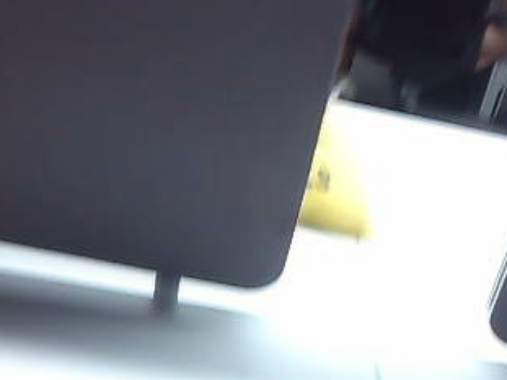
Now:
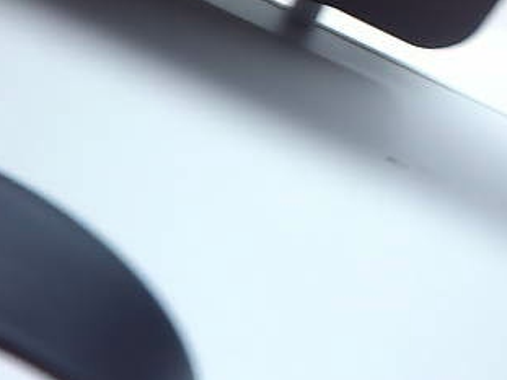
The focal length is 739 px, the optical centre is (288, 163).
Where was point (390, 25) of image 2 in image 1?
[227, 279]
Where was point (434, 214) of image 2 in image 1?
out of view
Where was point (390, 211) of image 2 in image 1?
out of view
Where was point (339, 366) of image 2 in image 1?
out of view
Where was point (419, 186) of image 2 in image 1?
out of view
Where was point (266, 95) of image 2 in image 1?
[147, 353]
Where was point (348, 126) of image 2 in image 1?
[207, 359]
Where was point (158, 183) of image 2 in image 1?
out of view
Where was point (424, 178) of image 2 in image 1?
out of view
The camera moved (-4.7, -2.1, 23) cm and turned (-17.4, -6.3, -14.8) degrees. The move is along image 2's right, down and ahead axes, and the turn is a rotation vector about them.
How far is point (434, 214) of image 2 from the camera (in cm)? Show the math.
Same point in image 1: out of view, so can't triangulate
Estimated depth ≈ 40.3 cm
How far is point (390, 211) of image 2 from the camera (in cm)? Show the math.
Same point in image 1: out of view, so can't triangulate
Estimated depth ≈ 39.1 cm
